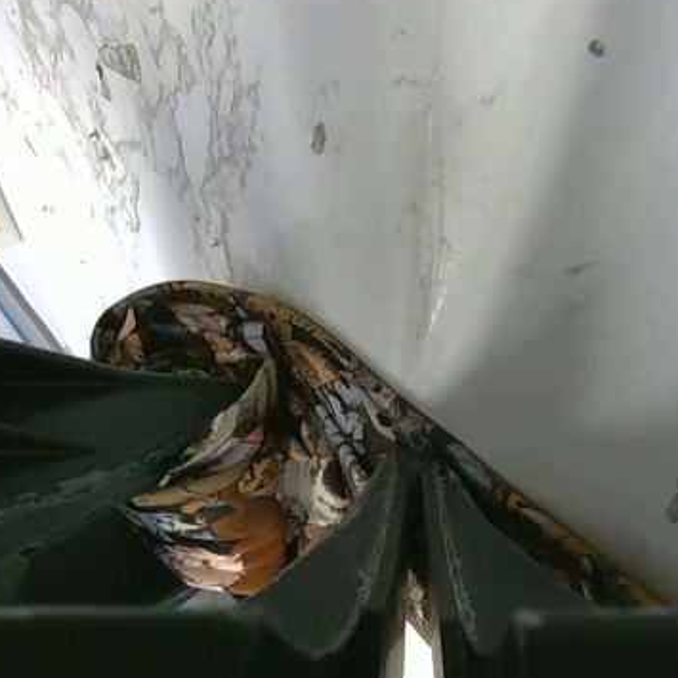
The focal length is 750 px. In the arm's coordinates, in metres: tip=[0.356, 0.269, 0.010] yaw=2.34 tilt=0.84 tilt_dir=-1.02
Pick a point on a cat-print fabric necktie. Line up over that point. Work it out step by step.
Cat-print fabric necktie: pixel (281, 465)
Where the gripper would land: (418, 476)
Offset right in the picture: about -0.038 m
Offset up in the picture: about -0.019 m
Picture right, in the arm's axes = (cos(yaw), sin(yaw)) = (cos(2.34), sin(2.34)) = (-0.696, 0.718)
Picture up, in the arm's axes = (-sin(yaw), cos(yaw)) = (-0.718, -0.696)
Move = offset right * picture right + offset up * picture up = -0.038 * (-0.696, 0.718) + (-0.019) * (-0.718, -0.696) = (0.040, -0.014) m
Target = tip + move = (0.356, 0.269) + (0.040, -0.014) = (0.396, 0.255) m
Length of the move = sqrt(0.040^2 + (-0.014)^2) = 0.042 m
Already lined up (within 0.02 m)? 0.042 >= 0.02, so no
